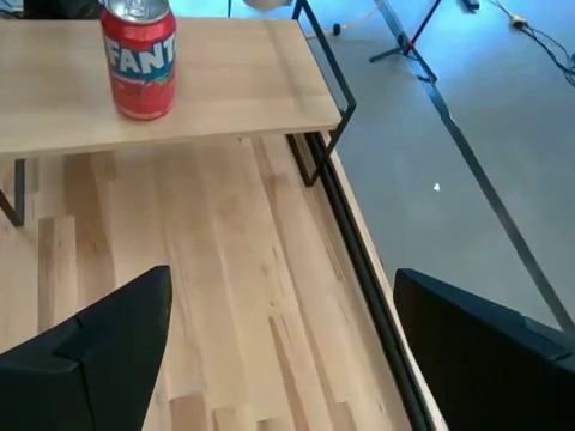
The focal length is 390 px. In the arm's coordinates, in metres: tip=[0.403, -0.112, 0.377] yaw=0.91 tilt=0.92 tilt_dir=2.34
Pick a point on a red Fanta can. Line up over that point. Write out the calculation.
Red Fanta can: at (135, 19)
Going straight down, the gripper lands at: (203, 409)
Error right in the image ≈ -0.096 m
Error up in the image ≈ 0.266 m
Image right, in the arm's axes = (cos(yaw), sin(yaw)) = (cos(0.91), sin(0.91)) = (0.614, 0.790)
Image up, in the arm's axes = (-sin(yaw), cos(yaw)) = (-0.790, 0.614)
Move = error right × image right + error up × image up = -0.096 × (0.614, 0.790) + 0.266 × (-0.790, 0.614) = (-0.269, 0.087) m
Goal = tip + move = (0.403, -0.112) + (-0.269, 0.087) = (0.134, -0.025) m
Length of the move = √((-0.269)² + 0.087²) = 0.283 m
Lined up to begin with (within 0.02 m)? 0.283 ≥ 0.02, so no
